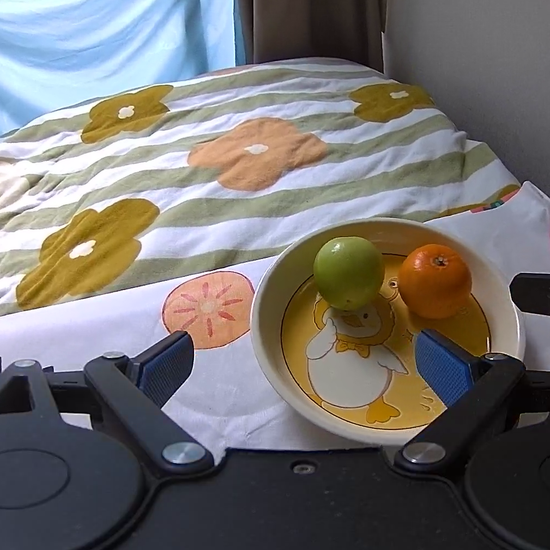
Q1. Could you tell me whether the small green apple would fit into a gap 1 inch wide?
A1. no

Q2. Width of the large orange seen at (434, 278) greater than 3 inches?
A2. no

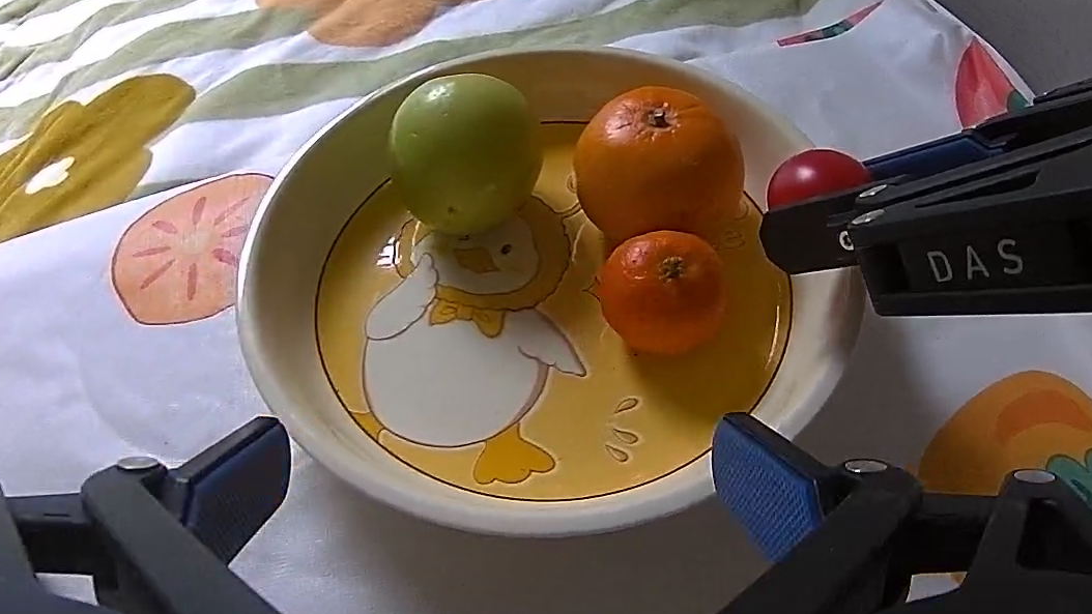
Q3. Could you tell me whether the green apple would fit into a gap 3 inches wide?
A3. yes

